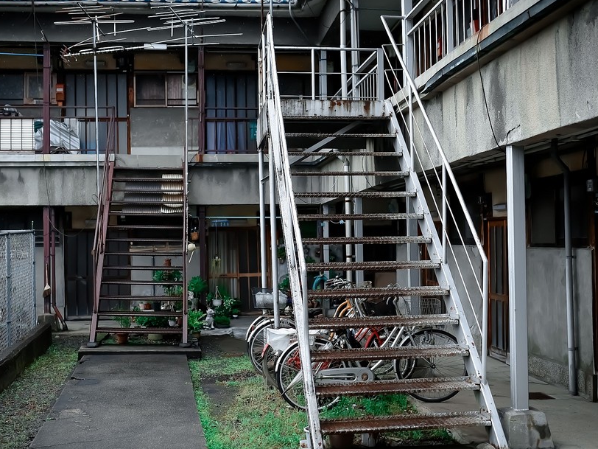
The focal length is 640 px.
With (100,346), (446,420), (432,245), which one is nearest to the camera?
(446,420)

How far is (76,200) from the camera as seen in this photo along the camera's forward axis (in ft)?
43.1

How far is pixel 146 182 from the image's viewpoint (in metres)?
12.4

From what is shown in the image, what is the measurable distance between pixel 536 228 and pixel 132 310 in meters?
6.54

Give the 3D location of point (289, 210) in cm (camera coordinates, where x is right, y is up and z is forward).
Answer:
(-10, 14, 639)

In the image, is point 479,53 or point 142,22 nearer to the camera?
point 479,53

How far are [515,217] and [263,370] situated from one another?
3.70m

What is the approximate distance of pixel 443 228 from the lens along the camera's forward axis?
20.6ft

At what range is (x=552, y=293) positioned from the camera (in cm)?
808

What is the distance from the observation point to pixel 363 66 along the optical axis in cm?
956

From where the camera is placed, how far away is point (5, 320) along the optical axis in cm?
921

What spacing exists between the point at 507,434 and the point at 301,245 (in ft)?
7.88

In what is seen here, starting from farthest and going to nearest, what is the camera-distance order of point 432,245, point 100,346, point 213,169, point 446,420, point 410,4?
point 213,169
point 100,346
point 410,4
point 432,245
point 446,420

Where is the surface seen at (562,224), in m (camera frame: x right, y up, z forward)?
(3.26, 0.00, 7.99)

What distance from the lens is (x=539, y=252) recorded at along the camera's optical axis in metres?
8.41

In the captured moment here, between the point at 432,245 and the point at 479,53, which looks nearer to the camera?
the point at 479,53

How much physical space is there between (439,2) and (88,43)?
30.8ft

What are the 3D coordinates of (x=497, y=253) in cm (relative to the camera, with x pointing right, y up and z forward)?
(298, -44, 967)

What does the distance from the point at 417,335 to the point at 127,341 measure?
5089mm

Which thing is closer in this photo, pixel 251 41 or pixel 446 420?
pixel 446 420

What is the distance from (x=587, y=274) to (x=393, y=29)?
8.77 m

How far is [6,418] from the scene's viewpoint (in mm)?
6778

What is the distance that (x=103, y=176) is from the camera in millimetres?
12565
